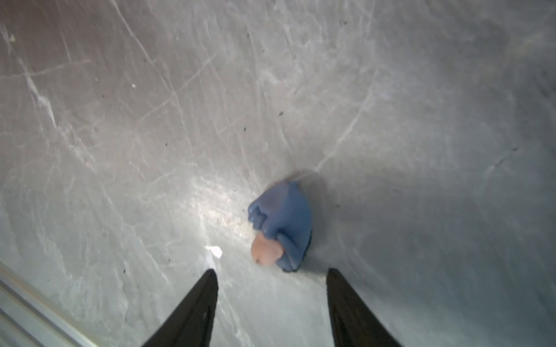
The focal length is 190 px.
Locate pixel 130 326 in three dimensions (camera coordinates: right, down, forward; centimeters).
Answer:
(-11.7, 12.2, 16.1)

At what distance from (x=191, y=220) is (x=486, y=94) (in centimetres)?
18.5

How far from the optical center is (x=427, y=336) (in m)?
0.111

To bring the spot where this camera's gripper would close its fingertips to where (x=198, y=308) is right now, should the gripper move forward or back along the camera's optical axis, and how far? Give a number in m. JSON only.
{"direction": "back", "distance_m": 0.023}

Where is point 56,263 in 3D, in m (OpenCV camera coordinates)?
(-0.196, 0.080, 0.177)

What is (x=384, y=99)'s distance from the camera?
0.108m

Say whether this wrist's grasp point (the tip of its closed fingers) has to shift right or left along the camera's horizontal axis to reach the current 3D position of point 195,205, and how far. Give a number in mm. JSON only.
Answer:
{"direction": "left", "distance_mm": 55}

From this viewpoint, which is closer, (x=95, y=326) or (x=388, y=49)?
(x=388, y=49)

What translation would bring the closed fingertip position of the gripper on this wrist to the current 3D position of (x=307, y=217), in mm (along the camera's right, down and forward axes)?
(19, -26, 12)

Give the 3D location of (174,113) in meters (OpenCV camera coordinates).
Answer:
(-0.069, -0.037, 0.139)

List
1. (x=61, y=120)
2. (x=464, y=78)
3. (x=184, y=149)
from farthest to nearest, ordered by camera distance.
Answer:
(x=61, y=120) > (x=184, y=149) > (x=464, y=78)

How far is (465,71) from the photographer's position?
3.89 inches

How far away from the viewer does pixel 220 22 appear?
127 mm

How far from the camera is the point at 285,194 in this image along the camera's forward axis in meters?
0.102

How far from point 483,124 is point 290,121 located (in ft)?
0.323

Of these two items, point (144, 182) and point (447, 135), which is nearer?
point (447, 135)

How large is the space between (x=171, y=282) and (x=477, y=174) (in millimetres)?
205

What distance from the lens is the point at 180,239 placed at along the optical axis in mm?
144

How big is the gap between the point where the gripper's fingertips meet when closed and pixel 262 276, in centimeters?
4.0

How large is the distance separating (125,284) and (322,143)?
187 mm

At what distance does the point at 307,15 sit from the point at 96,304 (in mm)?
265

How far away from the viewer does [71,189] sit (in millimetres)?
166

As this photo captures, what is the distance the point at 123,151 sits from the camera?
0.495ft

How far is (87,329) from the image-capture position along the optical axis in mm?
173

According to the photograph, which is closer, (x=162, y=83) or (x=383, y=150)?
(x=383, y=150)

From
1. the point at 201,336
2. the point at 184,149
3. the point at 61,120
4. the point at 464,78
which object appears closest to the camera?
the point at 201,336

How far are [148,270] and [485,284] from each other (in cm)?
21.7
